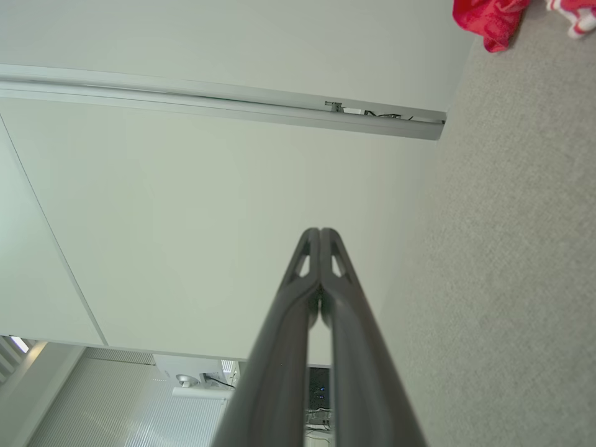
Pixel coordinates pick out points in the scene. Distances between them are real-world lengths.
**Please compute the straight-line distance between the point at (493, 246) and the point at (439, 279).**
9.6cm

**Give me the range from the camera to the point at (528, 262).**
18.3cm

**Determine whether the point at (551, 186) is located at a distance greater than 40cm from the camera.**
No

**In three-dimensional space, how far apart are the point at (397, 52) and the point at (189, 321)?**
106.1cm

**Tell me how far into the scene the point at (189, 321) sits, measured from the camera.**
113.5cm

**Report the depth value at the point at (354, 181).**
73.8cm

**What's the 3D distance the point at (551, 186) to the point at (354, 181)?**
57.5cm

